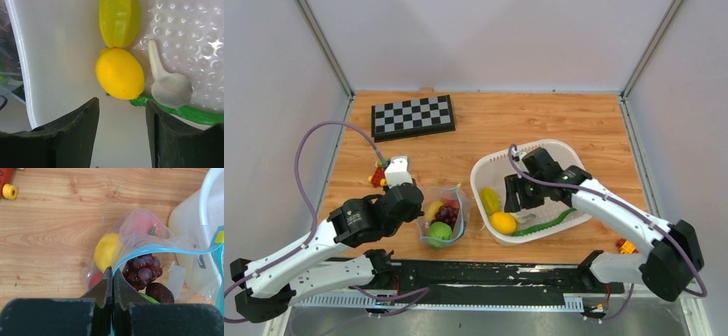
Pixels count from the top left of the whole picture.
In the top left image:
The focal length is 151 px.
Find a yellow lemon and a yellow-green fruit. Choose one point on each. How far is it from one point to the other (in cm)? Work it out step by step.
Yellow lemon: at (120, 73), depth ≈ 20.6 cm
Yellow-green fruit: at (120, 21), depth ≈ 19.0 cm
Offset in the image plane ≈ 6.6 cm
Depth offset = 20.6 − 19.0 = 1.6 cm
Total distance = √(offset in the image plane² + depth offset²) = √(6.6² + 1.6²) = 6.8 cm
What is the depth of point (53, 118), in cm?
18.6
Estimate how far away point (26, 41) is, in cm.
14.3
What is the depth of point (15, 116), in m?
0.455
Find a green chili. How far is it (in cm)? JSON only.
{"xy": [205, 113], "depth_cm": 22.6}
